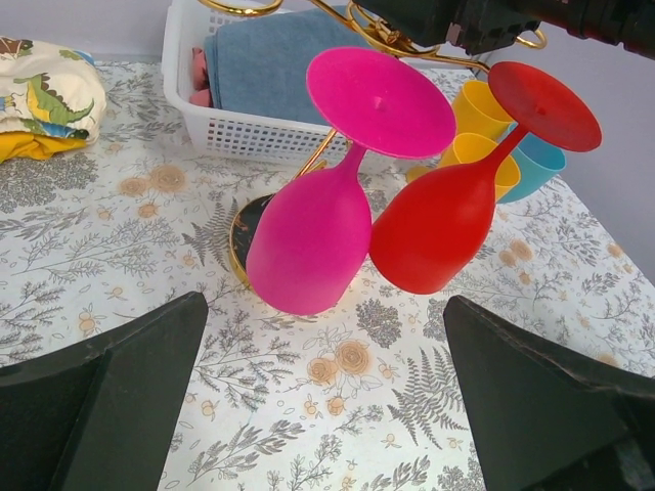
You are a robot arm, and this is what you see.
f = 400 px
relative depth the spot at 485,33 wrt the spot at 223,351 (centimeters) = -20.6
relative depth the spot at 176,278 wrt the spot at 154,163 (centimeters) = -7.3
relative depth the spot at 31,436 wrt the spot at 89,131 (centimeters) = -38.5
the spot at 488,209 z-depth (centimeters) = 28.2
